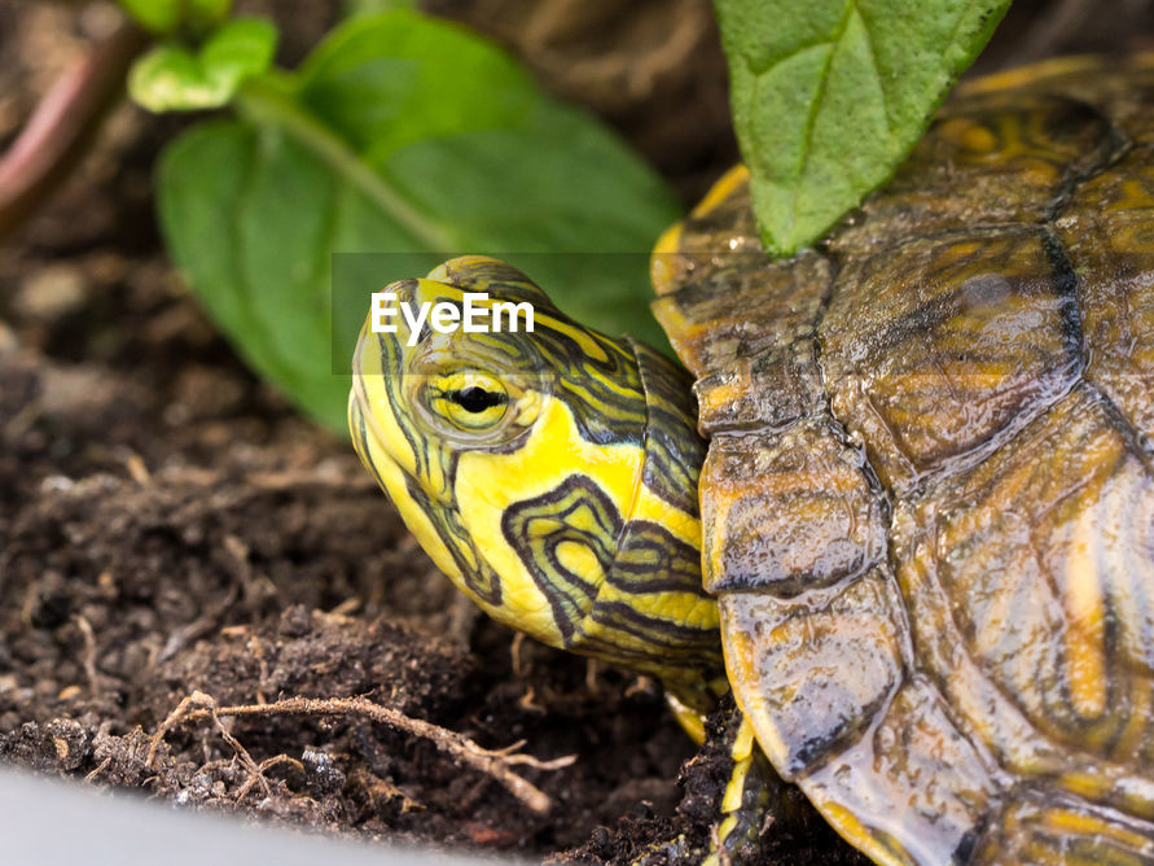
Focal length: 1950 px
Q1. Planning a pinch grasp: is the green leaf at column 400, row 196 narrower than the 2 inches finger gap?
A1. Yes.

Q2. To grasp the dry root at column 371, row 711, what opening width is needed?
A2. I'd say 0.2 inches.

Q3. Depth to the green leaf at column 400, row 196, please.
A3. Depth: 5.2 inches.

